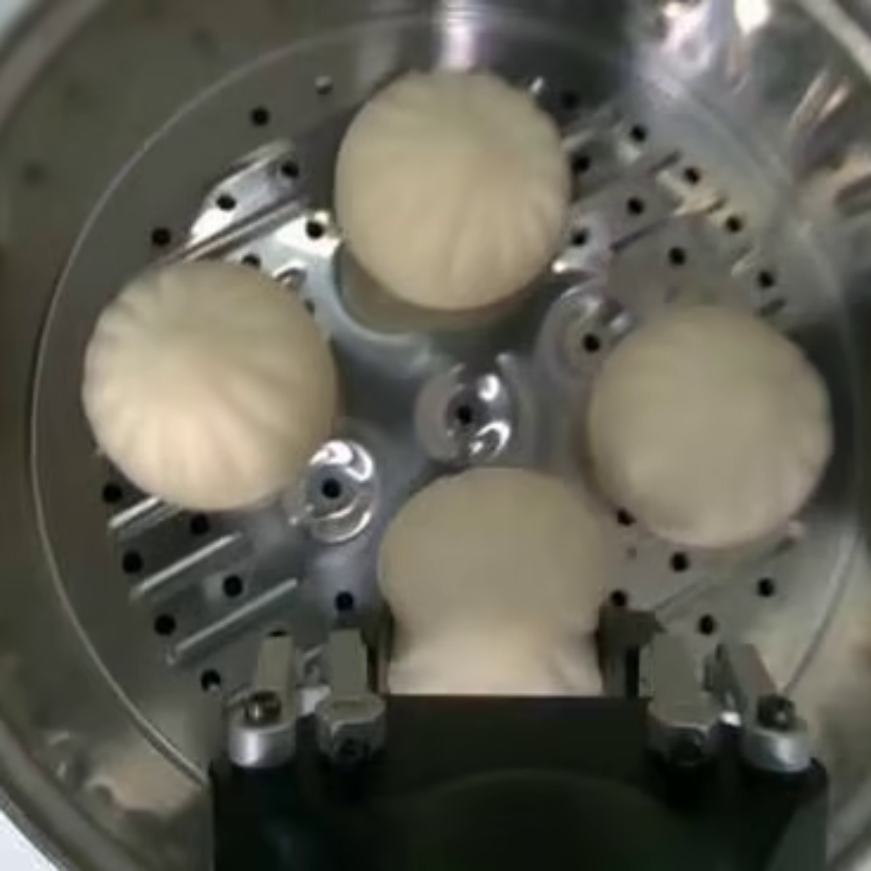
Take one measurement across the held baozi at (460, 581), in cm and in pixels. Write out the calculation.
True size ~ 6.8 cm
Edges: (379, 581), (609, 581)
Size in pixels = 609 - 379 = 230 px
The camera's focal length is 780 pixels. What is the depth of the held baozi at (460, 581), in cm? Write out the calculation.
Distance = focal length * true size / size in pixels = 780 * 6.8 / 230 = 23.1 cm
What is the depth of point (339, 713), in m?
0.15
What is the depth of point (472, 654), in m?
0.21
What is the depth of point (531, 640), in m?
0.21
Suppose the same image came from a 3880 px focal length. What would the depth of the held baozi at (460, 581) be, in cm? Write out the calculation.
Distance = focal length * true size / size in pixels = 3880 * 6.8 / 230 = 114.7 cm
